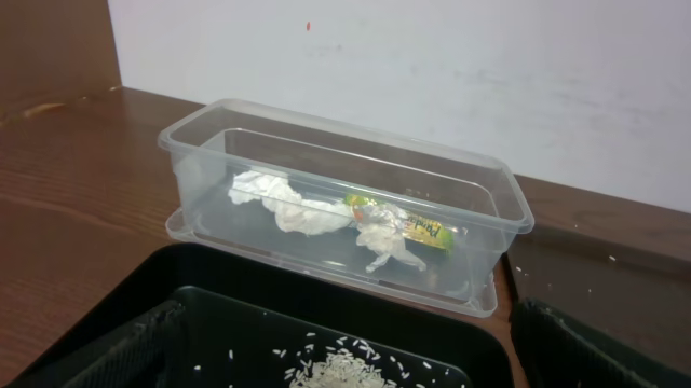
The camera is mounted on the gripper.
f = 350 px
Check whether the distance from the camera to the surface at (107, 63) exceeds 10 inches. Return a boolean.
true
Is the surface at (333, 370) nearer to the point the photo was taken from than the surface at (193, 162)? Return a boolean.
true
Please compare the surface at (553, 66) and the surface at (628, 330) and say which is nearer to the camera. Tell me briefly.
The surface at (628, 330) is closer to the camera.
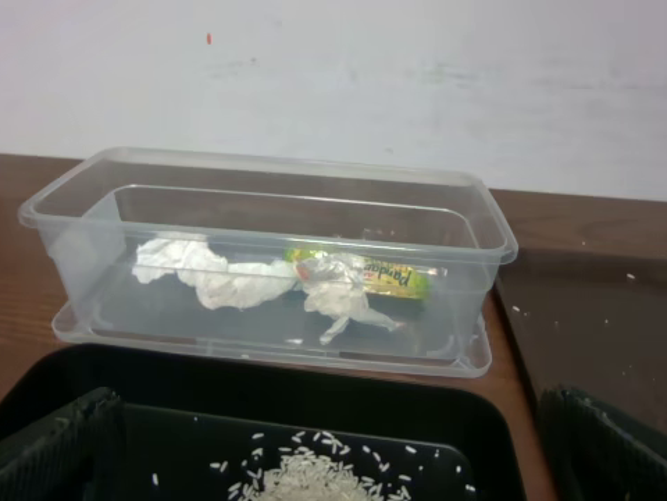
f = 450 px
Check whether the distance from the camera to the surface at (282, 198) exceeds 28 inches. Return a boolean.
false
Is the surface at (104, 36) nearer to the point the photo was taken from than the surface at (139, 426)? Return a boolean.
false
Please compare the surface at (330, 215) and the surface at (366, 20) and say which is nearer to the camera. Tell me briefly.
The surface at (330, 215) is closer to the camera.
